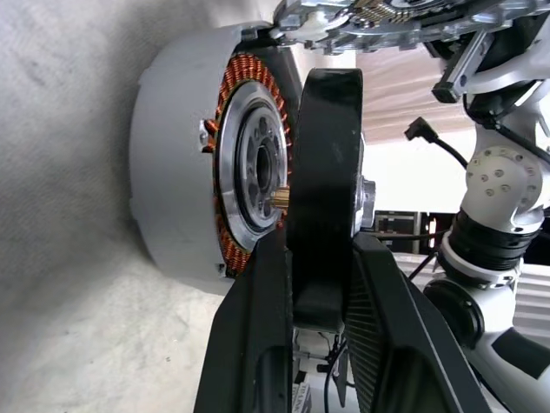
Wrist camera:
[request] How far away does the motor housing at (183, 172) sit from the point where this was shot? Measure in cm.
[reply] ~8.9 centimeters
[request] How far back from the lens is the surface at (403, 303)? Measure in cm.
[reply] ~6.4 centimeters
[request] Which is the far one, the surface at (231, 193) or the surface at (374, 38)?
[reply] The surface at (374, 38)
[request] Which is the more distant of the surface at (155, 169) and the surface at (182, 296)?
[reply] The surface at (182, 296)
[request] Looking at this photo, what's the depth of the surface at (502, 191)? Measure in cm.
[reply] ~25.5 centimeters
